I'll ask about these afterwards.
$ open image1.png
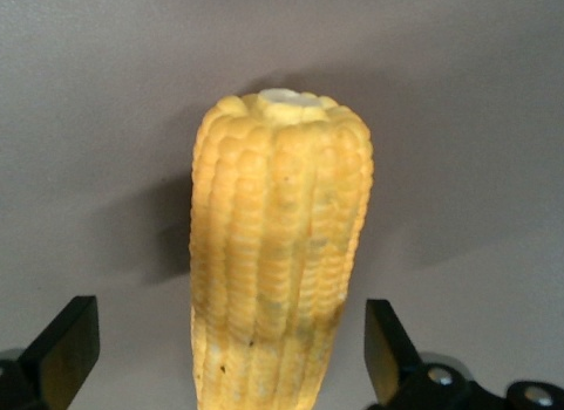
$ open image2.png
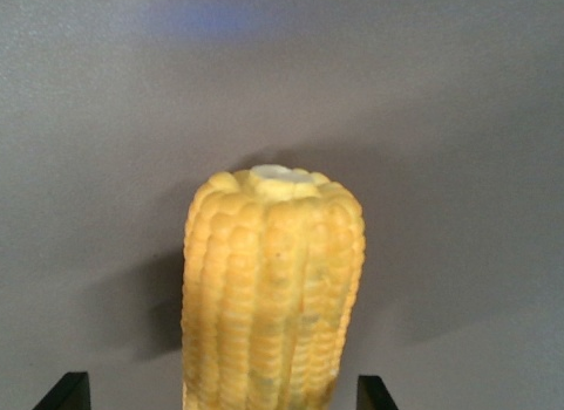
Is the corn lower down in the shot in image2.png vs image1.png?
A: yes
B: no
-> A
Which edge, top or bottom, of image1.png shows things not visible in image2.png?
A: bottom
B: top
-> A
